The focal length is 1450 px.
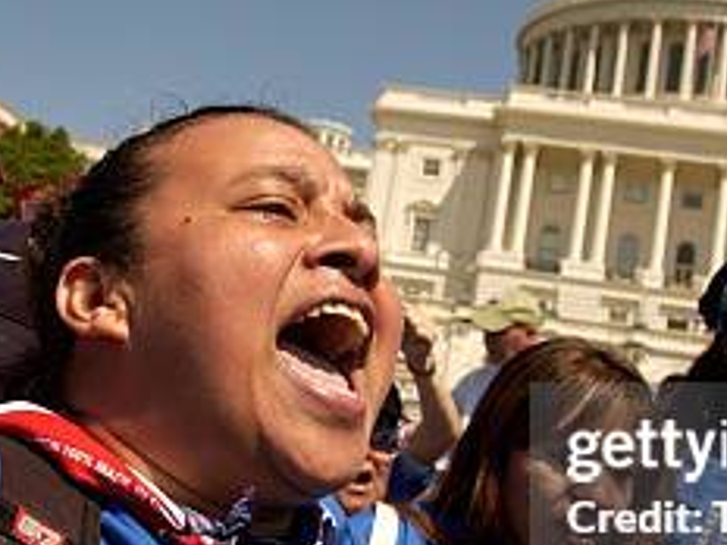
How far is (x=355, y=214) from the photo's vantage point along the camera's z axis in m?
1.80

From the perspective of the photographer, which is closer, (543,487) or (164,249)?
(164,249)

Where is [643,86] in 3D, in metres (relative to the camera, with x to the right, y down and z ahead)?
(14.60, -9.71, 75.28)

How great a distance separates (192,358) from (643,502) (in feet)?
5.95

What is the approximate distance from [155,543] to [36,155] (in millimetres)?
49638

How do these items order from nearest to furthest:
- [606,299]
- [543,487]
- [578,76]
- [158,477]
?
[158,477] < [543,487] < [606,299] < [578,76]

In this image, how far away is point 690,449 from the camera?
133 inches

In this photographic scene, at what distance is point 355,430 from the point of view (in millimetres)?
1694

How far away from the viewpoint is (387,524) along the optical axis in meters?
3.31

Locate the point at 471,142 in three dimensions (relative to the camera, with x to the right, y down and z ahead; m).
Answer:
(5.18, -6.24, 69.33)

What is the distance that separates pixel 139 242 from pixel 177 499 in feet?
0.99

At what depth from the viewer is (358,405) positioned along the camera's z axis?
1710mm

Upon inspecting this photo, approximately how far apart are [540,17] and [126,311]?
79928 millimetres

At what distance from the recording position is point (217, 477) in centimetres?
162

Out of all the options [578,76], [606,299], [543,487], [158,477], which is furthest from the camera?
[578,76]

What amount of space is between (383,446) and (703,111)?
64.7m

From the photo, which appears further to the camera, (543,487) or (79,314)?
(543,487)

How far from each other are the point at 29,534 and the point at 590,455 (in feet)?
6.43

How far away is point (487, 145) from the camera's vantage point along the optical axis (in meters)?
69.3

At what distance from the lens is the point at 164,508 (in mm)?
1500

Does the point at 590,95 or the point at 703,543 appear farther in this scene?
the point at 590,95

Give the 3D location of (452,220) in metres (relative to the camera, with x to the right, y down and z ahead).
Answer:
(4.26, -2.47, 69.06)

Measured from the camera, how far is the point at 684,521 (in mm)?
3250
